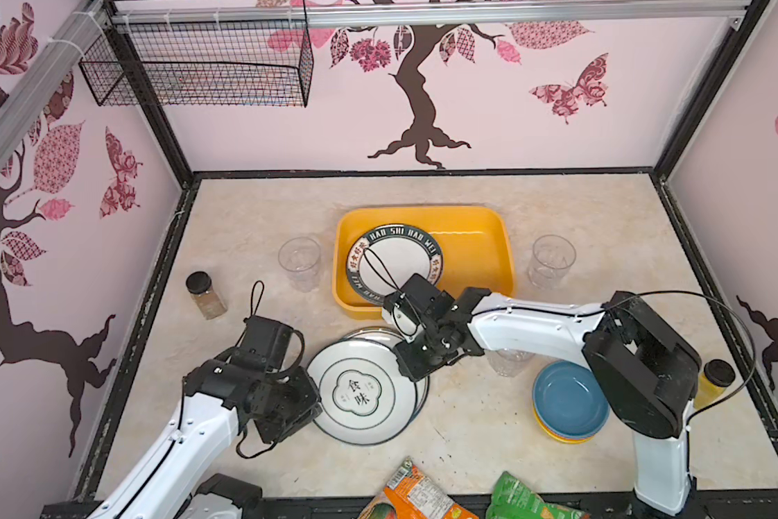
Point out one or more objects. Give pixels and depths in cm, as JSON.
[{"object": "yellow bowl under blue", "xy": [566, 440], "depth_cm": 79.7}, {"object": "black wire basket", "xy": [243, 64], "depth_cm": 80.9}, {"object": "black-capped bottle", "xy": [209, 303], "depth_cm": 94.5}]
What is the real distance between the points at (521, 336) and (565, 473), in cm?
36.4
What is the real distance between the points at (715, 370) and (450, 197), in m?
0.624
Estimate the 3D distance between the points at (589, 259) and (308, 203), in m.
0.647
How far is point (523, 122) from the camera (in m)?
1.192
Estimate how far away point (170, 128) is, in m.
1.158
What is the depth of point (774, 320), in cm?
92.3
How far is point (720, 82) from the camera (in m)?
1.045
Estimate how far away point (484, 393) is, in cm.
89.2
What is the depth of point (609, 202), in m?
1.184
